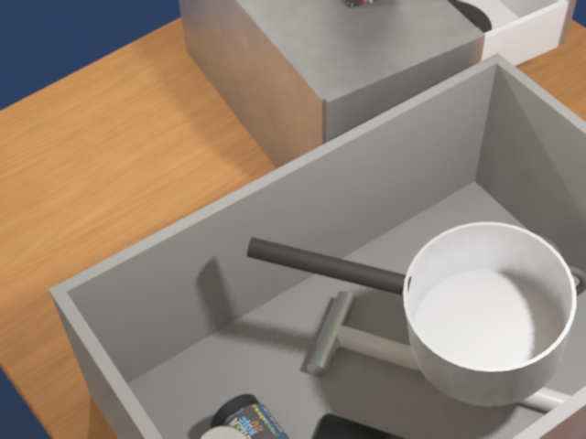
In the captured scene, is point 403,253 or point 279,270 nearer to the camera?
point 279,270

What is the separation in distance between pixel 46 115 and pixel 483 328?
74.6cm

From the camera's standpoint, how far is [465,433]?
42.46 inches

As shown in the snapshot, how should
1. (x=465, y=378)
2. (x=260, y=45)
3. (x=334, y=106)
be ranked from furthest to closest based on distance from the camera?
(x=260, y=45) → (x=334, y=106) → (x=465, y=378)

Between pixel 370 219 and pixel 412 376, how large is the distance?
21.0cm

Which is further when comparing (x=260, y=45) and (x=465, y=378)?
(x=260, y=45)

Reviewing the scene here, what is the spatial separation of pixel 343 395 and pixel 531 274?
259 millimetres

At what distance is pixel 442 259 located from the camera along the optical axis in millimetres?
1036

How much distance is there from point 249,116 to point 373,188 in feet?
0.879

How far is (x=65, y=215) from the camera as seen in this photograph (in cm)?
129.9

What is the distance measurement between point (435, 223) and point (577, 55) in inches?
16.37

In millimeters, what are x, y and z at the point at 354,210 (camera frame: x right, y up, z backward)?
(76, 11, -1177)

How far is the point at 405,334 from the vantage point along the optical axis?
116.2cm

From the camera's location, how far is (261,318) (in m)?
1.182

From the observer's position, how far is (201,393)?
111.8 centimetres

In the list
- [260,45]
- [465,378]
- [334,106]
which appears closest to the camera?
[465,378]

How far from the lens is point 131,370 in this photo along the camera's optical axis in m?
1.116

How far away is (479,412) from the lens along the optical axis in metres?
1.094

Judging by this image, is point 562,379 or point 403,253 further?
point 403,253

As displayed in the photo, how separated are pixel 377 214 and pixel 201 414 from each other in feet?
1.104

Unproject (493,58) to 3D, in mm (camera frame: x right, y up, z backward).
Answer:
(242, 196, -1151)

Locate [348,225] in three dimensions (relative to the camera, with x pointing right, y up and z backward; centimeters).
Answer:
(6.9, -0.7, -119.1)

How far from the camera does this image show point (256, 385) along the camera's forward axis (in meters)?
1.123
